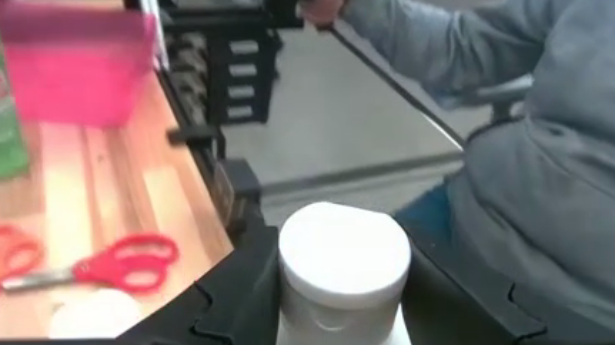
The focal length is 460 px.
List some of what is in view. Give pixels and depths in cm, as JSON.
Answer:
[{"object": "grey hoodie", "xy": [584, 148], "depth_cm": 59.9}, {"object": "white bottle", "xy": [341, 298], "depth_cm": 8.9}]

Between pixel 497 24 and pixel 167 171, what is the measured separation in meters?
0.599

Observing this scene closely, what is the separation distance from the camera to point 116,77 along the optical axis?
0.480m

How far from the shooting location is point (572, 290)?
0.605 meters

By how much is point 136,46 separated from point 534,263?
0.629 m

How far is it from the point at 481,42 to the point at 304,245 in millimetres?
793

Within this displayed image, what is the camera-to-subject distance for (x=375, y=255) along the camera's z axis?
95mm

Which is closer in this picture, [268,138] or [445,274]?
[445,274]

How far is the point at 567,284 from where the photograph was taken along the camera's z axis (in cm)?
60.8

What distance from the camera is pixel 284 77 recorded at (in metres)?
2.591

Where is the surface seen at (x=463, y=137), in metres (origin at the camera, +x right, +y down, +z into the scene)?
(0.789, -0.178, 2.354)

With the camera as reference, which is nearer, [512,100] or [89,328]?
[89,328]

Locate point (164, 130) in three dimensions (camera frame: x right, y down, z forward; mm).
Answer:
(-163, -48, 525)

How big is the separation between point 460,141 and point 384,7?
5.420 feet

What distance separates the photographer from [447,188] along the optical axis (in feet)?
2.717

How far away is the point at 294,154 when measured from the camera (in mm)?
2007

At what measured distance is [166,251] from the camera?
0.385 m
